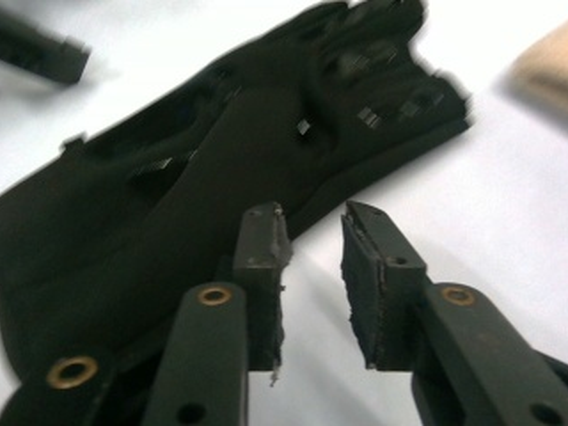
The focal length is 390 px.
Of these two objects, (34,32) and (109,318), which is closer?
(109,318)

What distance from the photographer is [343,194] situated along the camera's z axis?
0.452 ft

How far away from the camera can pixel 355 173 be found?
14.0 centimetres

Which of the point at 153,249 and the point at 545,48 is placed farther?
the point at 545,48

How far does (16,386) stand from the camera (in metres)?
0.114

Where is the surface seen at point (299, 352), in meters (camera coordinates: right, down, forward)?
(0.005, 0.044, 0.121)

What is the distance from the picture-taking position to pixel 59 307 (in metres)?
0.118

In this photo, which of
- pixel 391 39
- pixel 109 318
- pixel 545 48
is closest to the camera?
pixel 109 318

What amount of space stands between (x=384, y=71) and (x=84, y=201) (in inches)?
5.26

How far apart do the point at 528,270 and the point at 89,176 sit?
161mm

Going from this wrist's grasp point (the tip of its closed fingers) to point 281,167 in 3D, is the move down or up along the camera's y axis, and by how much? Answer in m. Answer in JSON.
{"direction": "up", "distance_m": 0.023}

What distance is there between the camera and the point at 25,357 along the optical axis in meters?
0.108

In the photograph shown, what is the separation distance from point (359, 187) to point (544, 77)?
0.088 metres

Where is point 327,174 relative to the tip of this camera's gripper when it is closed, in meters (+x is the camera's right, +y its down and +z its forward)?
(0.008, -0.020, 0.028)

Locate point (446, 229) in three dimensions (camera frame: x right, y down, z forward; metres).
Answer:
(0.057, 0.006, 0.136)

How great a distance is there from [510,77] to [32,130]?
0.221 metres

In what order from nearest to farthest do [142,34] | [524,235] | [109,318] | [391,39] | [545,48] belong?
[109,318] → [524,235] → [545,48] → [391,39] → [142,34]

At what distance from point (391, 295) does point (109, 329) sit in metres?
0.083

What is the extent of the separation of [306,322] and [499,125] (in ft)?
0.365

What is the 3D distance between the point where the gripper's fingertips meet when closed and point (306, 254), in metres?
0.025

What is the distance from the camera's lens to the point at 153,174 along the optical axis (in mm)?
153

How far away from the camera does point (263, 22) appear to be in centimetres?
20.6

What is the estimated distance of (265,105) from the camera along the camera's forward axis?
0.159 meters

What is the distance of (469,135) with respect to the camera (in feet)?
0.507

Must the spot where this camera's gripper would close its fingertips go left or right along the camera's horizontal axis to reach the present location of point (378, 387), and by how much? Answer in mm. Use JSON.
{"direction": "right", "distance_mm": 20}

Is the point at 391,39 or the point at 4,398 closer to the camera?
the point at 4,398

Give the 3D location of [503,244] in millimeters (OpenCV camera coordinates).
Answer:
(74, 11, 131)
